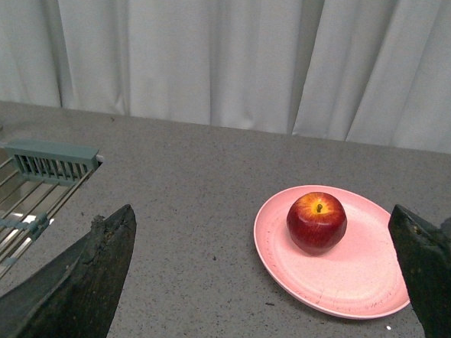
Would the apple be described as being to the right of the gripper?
Yes
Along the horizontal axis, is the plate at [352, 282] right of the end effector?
Yes
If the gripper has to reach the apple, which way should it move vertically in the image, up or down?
Down
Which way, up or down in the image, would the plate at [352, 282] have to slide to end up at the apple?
Up
